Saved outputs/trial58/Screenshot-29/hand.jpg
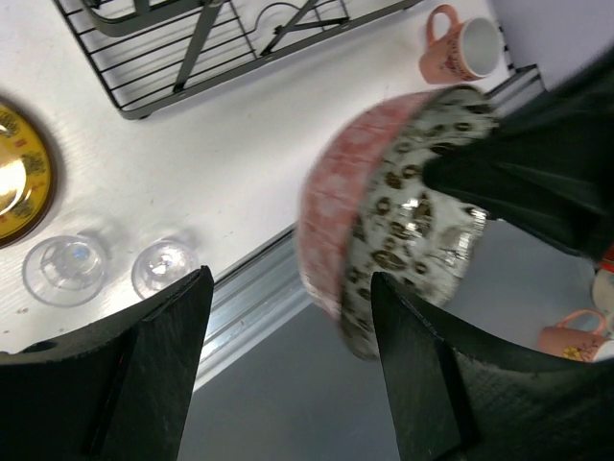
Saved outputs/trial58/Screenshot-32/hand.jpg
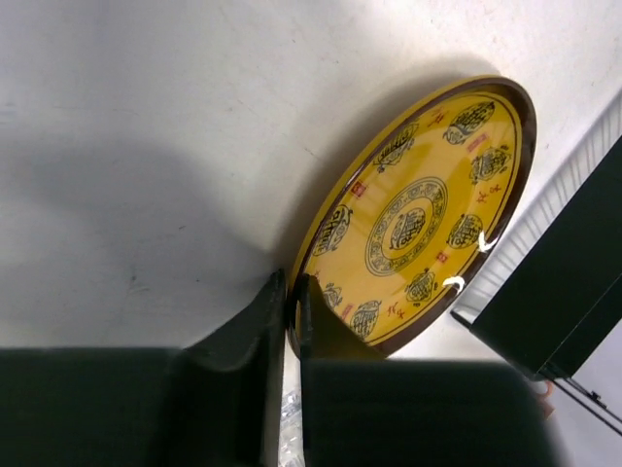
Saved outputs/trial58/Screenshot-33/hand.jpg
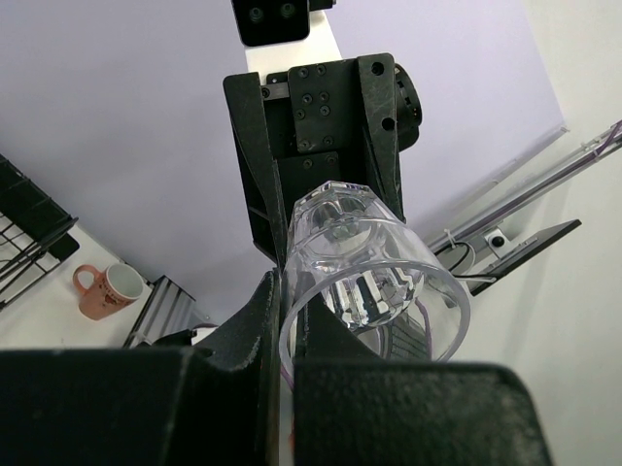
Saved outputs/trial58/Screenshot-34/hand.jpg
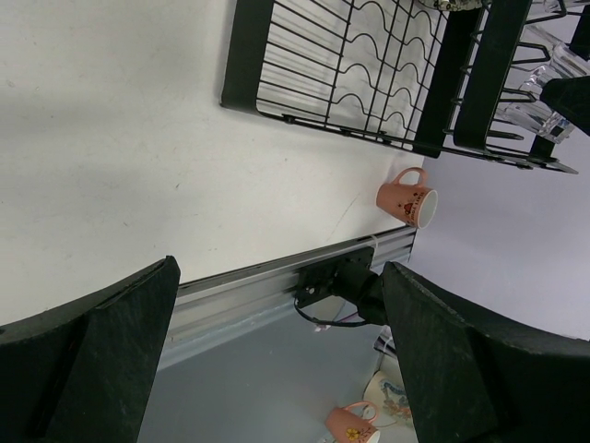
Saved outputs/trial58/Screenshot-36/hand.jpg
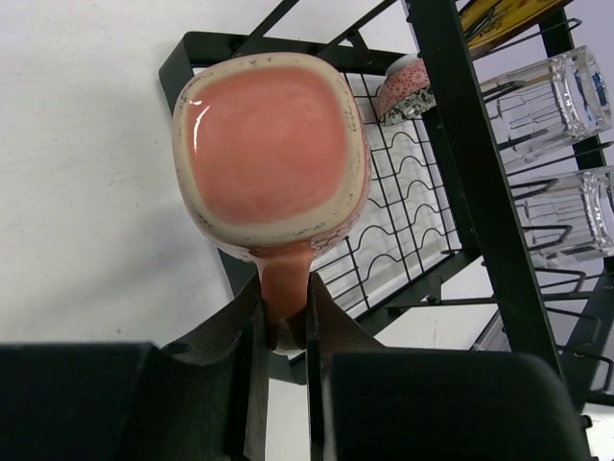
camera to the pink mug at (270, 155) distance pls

8.7 centimetres

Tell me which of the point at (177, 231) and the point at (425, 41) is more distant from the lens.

the point at (177, 231)

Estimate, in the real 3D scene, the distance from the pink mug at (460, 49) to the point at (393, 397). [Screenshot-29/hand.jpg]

43.6 centimetres

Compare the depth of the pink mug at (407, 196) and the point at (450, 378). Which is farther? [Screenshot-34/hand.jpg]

the pink mug at (407, 196)

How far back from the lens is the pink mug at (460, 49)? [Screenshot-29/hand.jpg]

42.9 centimetres

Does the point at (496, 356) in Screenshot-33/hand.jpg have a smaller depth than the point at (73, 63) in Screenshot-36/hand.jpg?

no

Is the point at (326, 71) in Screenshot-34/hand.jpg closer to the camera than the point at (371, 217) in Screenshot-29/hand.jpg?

no

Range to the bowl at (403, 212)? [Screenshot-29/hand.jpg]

20.0 centimetres

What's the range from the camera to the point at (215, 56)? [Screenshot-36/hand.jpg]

31.0 centimetres

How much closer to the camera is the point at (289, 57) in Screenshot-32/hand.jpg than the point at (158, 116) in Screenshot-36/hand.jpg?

21.3 centimetres

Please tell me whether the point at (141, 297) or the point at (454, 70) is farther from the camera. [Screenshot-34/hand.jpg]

the point at (454, 70)

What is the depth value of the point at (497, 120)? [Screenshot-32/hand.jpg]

16.8 centimetres

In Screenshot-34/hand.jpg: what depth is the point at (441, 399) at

9.1 centimetres

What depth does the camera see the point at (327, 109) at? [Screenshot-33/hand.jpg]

20.4 centimetres

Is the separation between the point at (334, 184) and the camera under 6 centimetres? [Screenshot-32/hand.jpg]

no

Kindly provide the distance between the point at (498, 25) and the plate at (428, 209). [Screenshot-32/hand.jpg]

8.1 centimetres

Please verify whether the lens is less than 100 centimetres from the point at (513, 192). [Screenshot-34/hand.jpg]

yes

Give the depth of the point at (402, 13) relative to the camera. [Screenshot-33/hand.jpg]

62.2 centimetres

